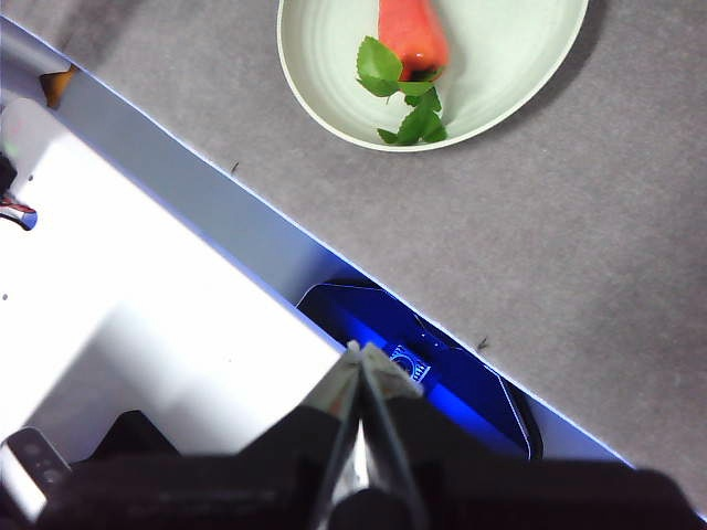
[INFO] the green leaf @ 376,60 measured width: 2.3 cm
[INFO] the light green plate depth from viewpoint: 31.8 cm
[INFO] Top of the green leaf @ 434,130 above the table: 1.5 cm
